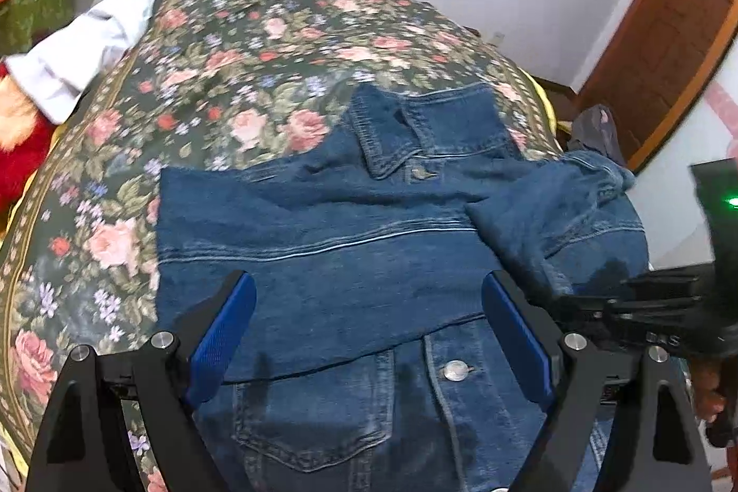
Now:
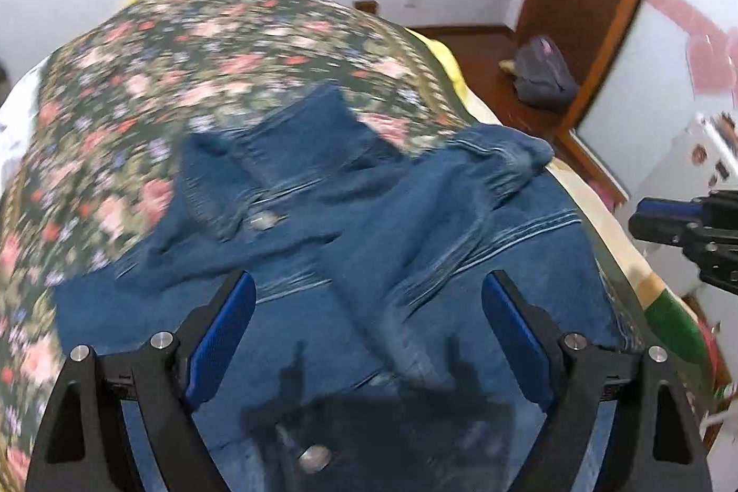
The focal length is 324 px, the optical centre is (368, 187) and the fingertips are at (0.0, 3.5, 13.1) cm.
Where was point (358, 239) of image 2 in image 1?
[507, 202]
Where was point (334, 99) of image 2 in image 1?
[488, 98]
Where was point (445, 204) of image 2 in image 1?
[565, 195]
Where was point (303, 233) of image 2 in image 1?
[456, 189]
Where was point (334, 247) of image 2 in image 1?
[484, 204]
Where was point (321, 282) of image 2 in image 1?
[470, 228]
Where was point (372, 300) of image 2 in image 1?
[521, 245]
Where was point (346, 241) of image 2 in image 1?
[495, 202]
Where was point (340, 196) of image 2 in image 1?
[479, 172]
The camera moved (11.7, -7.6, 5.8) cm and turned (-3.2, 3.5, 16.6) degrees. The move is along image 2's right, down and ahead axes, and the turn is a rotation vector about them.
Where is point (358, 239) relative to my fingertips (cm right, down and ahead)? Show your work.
In image 1: (507, 202)
Lens distortion: too large to triangulate
Depth by eye ≈ 23.6 cm
Right of the camera = (x − centre x) × depth / focal length = (358 − 368) × 23.6 / 324 = -0.7 cm
Down from the camera = (y − centre y) × depth / focal length = (239 − 187) × 23.6 / 324 = 3.8 cm
From the fingertips = (right, down, depth) − fingertips = (-0.7, 3.8, 23.6) − (0.0, 3.5, 13.1) = (-0.7, 0.3, 10.5) cm
Between the fingers? no
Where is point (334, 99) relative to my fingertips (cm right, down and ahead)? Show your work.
In image 1: (488, 98)
Lens distortion: too large to triangulate
Depth by eye ≈ 30.6 cm
Right of the camera ≈ -3.4 cm
Down from the camera ≈ -8.5 cm
From the fingertips = (right, down, depth) − fingertips = (-3.4, -8.5, 30.6) − (0.0, 3.5, 13.1) = (-3.4, -12.0, 17.5) cm
Between the fingers? no
